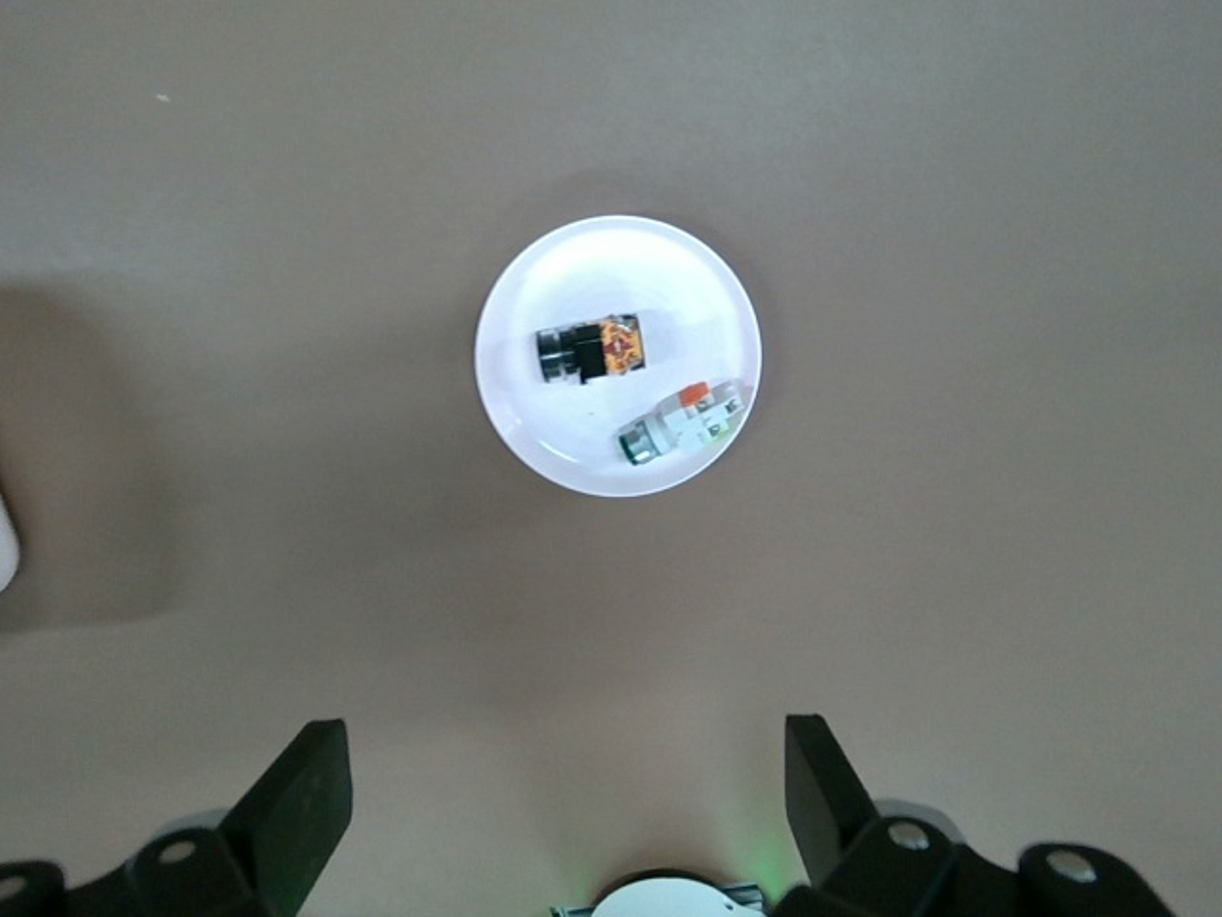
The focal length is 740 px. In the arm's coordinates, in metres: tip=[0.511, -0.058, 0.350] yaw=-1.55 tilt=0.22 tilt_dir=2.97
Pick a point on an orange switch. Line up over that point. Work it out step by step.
Orange switch: at (694, 396)
Spot straight below the gripper: (616, 376)
Gap right in the image ≈ 0.053 m
Gap up in the image ≈ -0.010 m
Image right, in the arm's axes = (cos(yaw), sin(yaw)) = (cos(-1.55), sin(-1.55)) = (0.021, -1.000)
Image up, in the arm's axes = (-sin(yaw), cos(yaw)) = (1.000, 0.021)
Move = gap right * image right + gap up * image up = 0.053 * (0.021, -1.000) + (-0.010) * (1.000, 0.021) = (-0.009, -0.053) m
New position = tip + move = (0.511, -0.058) + (-0.009, -0.053) = (0.502, -0.111) m
Distance to move = sqrt((-0.009)^2 + (-0.053)^2) = 0.054 m
Already lined up (within 0.02 m)? 0.054 >= 0.02, so no
